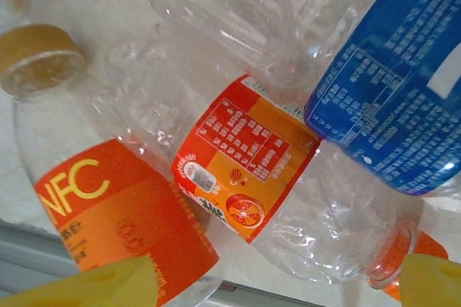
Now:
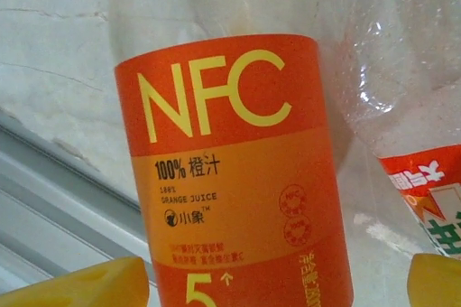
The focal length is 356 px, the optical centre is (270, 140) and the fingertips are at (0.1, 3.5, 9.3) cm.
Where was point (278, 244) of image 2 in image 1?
[124, 254]
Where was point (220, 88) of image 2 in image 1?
[67, 187]
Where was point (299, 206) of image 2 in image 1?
[131, 230]
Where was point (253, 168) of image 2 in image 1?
[97, 220]
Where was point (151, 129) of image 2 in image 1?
[52, 217]
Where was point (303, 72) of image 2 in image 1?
[112, 160]
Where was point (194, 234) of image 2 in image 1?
[85, 263]
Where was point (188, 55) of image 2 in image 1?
[49, 177]
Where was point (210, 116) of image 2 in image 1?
[68, 203]
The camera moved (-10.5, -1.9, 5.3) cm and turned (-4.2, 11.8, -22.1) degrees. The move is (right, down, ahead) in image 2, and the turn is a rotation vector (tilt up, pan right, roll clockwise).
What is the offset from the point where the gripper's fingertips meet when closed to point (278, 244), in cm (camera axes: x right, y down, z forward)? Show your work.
In image 1: (124, 254)
Lens distortion: small
With the camera's turn undone = (124, 254) rotated by (4.2, -11.8, 22.1) degrees = (1, 154)
Shift in x = 1 - 278 = -277 px
Pixels from centre = 1 - 270 = -269 px
Depth = (focal length * move right - pixels from centre * move ahead) / shift = (356 * (-10.5) - (-269) * 5.3) / (-277) = (-3738 - (-1425.7)) / (-277) = -2312.3 / (-277) = 8.3 cm
Right of the camera = (x - centre x) * depth / focal length = (278 - 270) * 8.3 / 356 = 0.2 cm
Down from the camera = (y - centre y) * depth / focal length = (244 - 140) * 8.3 / 356 = 2.4 cm
Offset = (right, down, depth) - fingertips = (0.2, 2.4, 8.3) - (0.1, 3.5, 9.3) = (0.1, -1.1, -1.0) cm
Would the fingertips close on that exact spot? maybe
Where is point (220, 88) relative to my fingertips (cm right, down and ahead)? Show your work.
In image 1: (67, 187)
Lens distortion: small
With the camera's turn undone = (67, 187) rotated by (4.2, -11.8, 22.1) degrees = (-42, 59)
Shift in x = -42 - 220 = -262 px
Pixels from centre = -42 - 270 = -312 px
Depth = (focal length * move right - pixels from centre * move ahead) / shift = (356 * (-10.5) - (-312) * 5.3) / (-262) = (-3738 - (-1653.6)) / (-262) = -2084.4 / (-262) = 8.0 cm
Right of the camera = (x - centre x) * depth / focal length = (220 - 270) * 8.0 / 356 = -1.1 cm
Down from the camera = (y - centre y) * depth / focal length = (88 - 140) * 8.0 / 356 = -1.2 cm
Offset = (right, down, depth) - fingertips = (-1.1, -1.2, 8.0) - (0.1, 3.5, 9.3) = (-1.2, -4.7, -1.3) cm
Would the fingertips close on that exact spot? no
